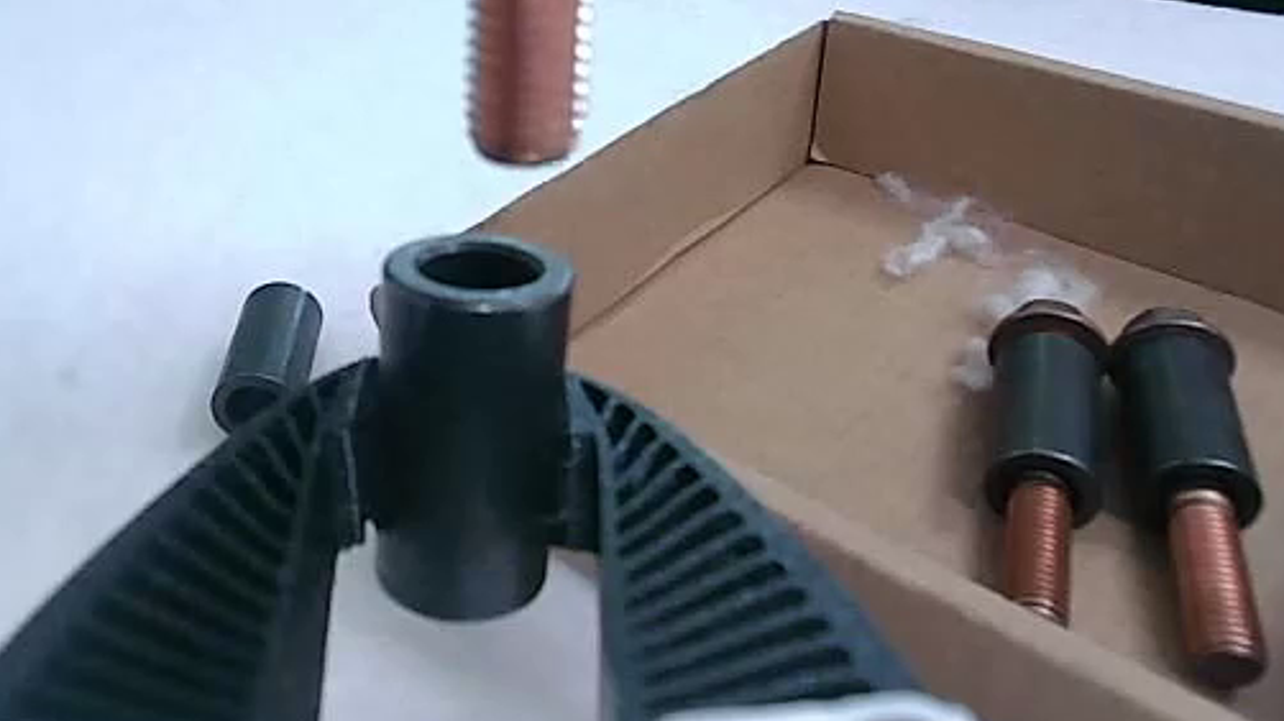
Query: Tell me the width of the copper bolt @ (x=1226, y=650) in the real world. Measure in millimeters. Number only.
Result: 10
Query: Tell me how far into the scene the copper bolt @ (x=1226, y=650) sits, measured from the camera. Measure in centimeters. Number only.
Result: 16.2
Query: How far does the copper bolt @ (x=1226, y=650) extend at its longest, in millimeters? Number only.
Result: 31
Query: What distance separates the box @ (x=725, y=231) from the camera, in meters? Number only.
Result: 0.287
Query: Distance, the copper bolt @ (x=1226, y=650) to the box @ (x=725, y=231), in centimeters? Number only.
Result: 14.7
